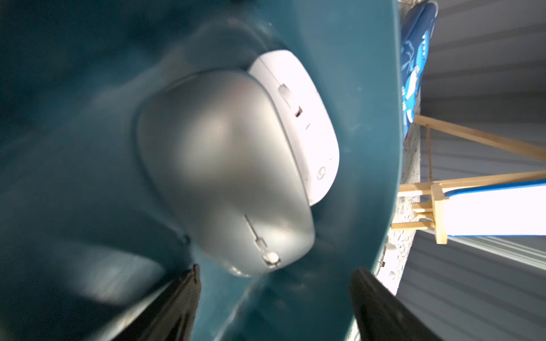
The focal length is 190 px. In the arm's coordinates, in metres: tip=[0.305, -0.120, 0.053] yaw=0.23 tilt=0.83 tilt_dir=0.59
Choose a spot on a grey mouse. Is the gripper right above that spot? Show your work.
Grey mouse: at (213, 127)
Going straight down, the gripper lands at: (265, 272)
Error right in the picture ≈ -0.024 m
Error up in the picture ≈ 0.069 m
Picture right, in the arm's axes = (cos(yaw), sin(yaw)) = (cos(0.23), sin(0.23)) = (0.974, 0.228)
Picture up, in the arm's axes = (-sin(yaw), cos(yaw)) = (-0.228, 0.974)
Move = error right * picture right + error up * picture up = -0.024 * (0.974, 0.228) + 0.069 * (-0.228, 0.974) = (-0.039, 0.062) m
New position = tip + move = (0.305, -0.120) + (-0.039, 0.062) = (0.266, -0.058) m
Length of the move = sqrt((-0.039)^2 + 0.062^2) = 0.073 m
Lined up (within 0.02 m)? 0.073 >= 0.02, so no
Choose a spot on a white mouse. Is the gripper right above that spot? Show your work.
White mouse: at (279, 71)
Going straight down, the gripper lands at: (265, 272)
Error right in the picture ≈ 0.020 m
Error up in the picture ≈ 0.096 m
Picture right, in the arm's axes = (cos(yaw), sin(yaw)) = (cos(0.23), sin(0.23)) = (0.974, 0.228)
Picture up, in the arm's axes = (-sin(yaw), cos(yaw)) = (-0.228, 0.974)
Move = error right * picture right + error up * picture up = 0.020 * (0.974, 0.228) + 0.096 * (-0.228, 0.974) = (-0.002, 0.098) m
New position = tip + move = (0.305, -0.120) + (-0.002, 0.098) = (0.303, -0.022) m
Length of the move = sqrt((-0.002)^2 + 0.098^2) = 0.098 m
Lined up (within 0.02 m)? 0.098 >= 0.02, so no
